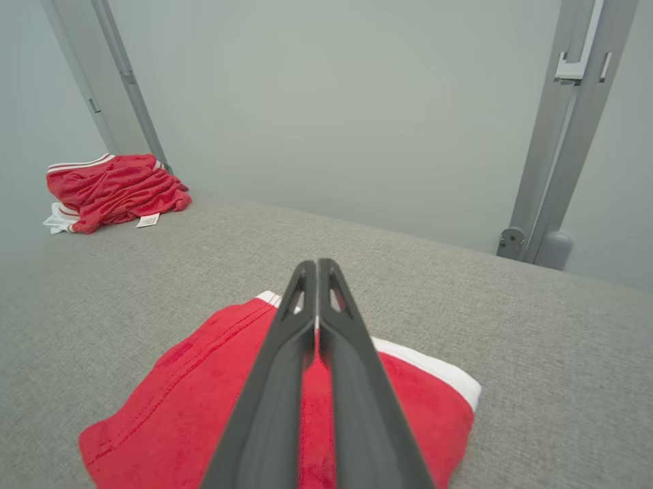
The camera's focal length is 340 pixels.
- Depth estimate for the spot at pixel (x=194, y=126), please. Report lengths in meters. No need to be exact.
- The camera is 0.87 meters from the spot at pixel (x=194, y=126).
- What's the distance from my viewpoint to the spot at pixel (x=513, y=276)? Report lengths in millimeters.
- It's 321 millimeters away.
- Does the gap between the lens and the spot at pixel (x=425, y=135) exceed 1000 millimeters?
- no
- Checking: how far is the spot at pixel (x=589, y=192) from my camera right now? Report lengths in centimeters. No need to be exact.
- Maybe 51 centimeters.
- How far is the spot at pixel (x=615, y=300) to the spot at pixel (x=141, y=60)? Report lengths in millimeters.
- About 1054 millimeters.
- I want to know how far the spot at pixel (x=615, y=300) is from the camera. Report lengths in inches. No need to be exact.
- Looks like 11 inches.
